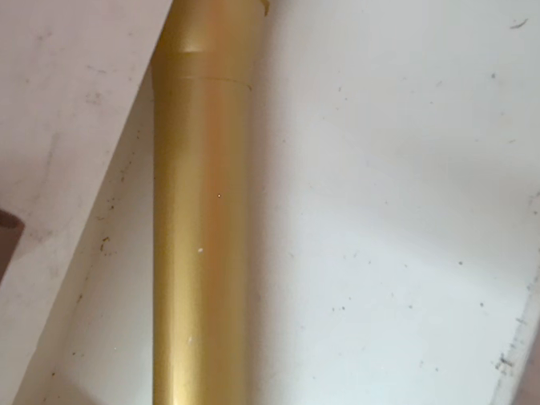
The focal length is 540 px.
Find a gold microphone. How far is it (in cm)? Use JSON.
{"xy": [206, 52], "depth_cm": 18.1}
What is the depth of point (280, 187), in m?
0.203
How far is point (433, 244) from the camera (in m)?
0.176
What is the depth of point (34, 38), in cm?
12.1
